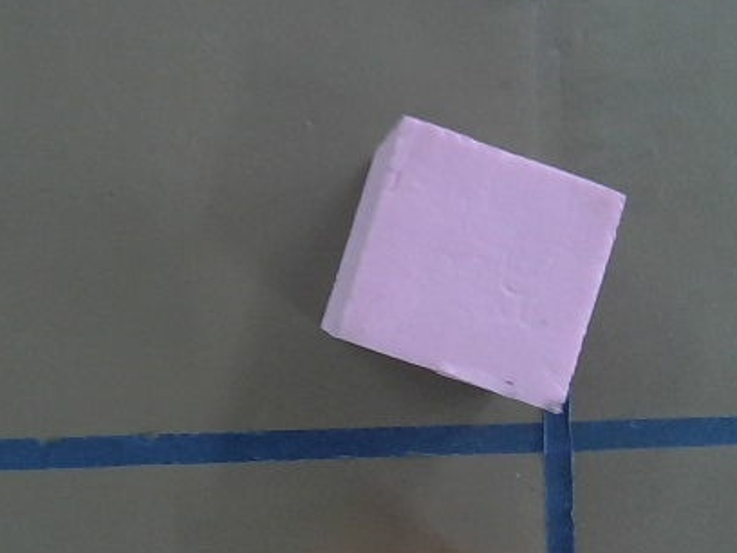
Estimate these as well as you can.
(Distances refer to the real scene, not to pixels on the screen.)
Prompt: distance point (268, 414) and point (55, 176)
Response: 10.1 centimetres

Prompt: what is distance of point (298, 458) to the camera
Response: 27.0 centimetres

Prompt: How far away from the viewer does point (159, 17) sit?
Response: 26.7 centimetres

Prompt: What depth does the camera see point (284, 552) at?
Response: 26.9 centimetres

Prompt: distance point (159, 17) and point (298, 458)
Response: 14.8 centimetres

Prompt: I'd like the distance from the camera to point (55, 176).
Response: 26.2 centimetres

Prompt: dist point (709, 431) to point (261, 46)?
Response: 19.7 centimetres

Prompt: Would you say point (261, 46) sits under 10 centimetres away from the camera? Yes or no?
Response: no

